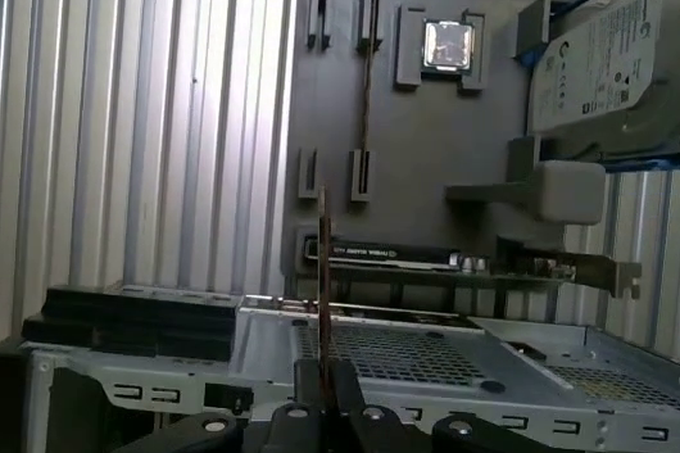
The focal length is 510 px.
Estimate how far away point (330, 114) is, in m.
0.361
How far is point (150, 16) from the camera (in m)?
0.363
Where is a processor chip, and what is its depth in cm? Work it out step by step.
Pixel: (448, 39)
Edges: (446, 71), (449, 21)
Size in pixels = √((449 − 446)² + (71 − 21)²) = 50 px
Actual size ≈ 3.4 cm
Depth = focal length × actual size / size in pixels = 510 × 3.4 / 50 = 34.7 cm
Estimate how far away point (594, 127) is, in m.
0.288
